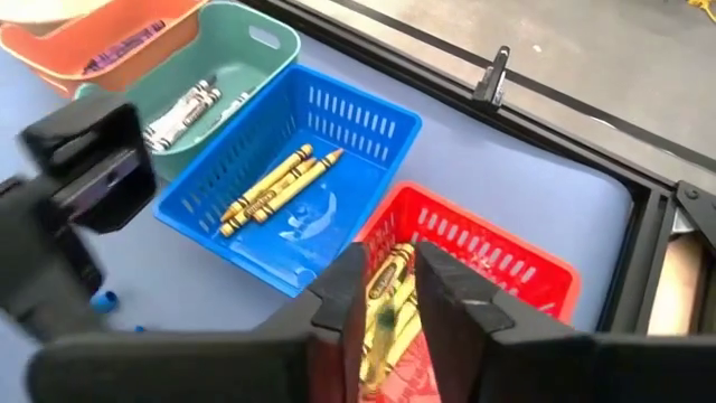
Operator: Determine the vertical component, in the gripper camera image, of the orange tray at (56, 54)'s offset from the gripper's pointing line. (in inches)
Robot: It's 2.5 in up.
Operator: Determine the vertical component, in the gripper camera image, of the teal tray at (244, 46)'s offset from the gripper's pointing line. (in inches)
Robot: It's 2.8 in up.
Operator: Is the orange tray at (56, 54) positioned to the left or right of the gripper in this frame?
Robot: Going by the photo, left.
Operator: What's the approach-axis offset to the orange tray at (56, 54) from the fingertips? (in inches)
Robot: The orange tray at (56, 54) is 9.4 in ahead.
Operator: What's the distance to the teal tray at (244, 46) from the camera position? (in inches)
Robot: 13.0 in or so.
Operator: what's the forward distance to the red basket at (416, 217) from the fingertips along the gripper's axis
(in inches)
Robot: Roughly 4.7 in.
Operator: Right or left: which way to slide the gripper toward the red basket at (416, 217)?
Robot: Right.
